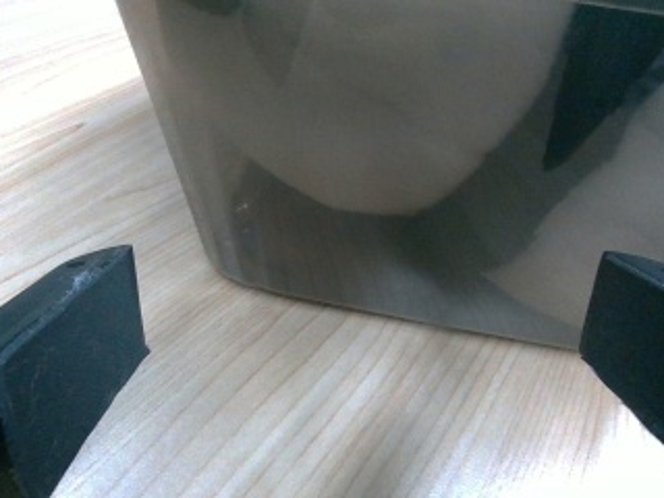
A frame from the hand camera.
Question: Along the viewing direction, how far away is the spot at pixel x=613, y=32? Answer in cm. Reply in plain English.
Answer: It's about 7.8 centimeters away.

Question: Tell me the distance from the viewpoint to the translucent container at x=399, y=164. Answer in cm. Reply in plain English.
Answer: Approximately 10.3 centimeters.

Question: Please tell me the depth of the spot at pixel x=100, y=357 as seen from the camera. Answer in cm. Reply in plain English.
Answer: I'd estimate 7.3 centimeters.

Question: please estimate depth for the spot at pixel x=573, y=374
Answer in cm. Reply in plain English.
Answer: Close to 16.3 centimeters.

Question: How much farther off is the spot at pixel x=179, y=270 than the spot at pixel x=355, y=133? Answer in cm. Reply in plain English.
Answer: By about 7.8 centimeters.

Question: For this image, determine the depth of the spot at pixel x=229, y=181. Answer in cm. Reply in plain English.
Answer: The spot at pixel x=229, y=181 sits about 13.5 centimeters away.

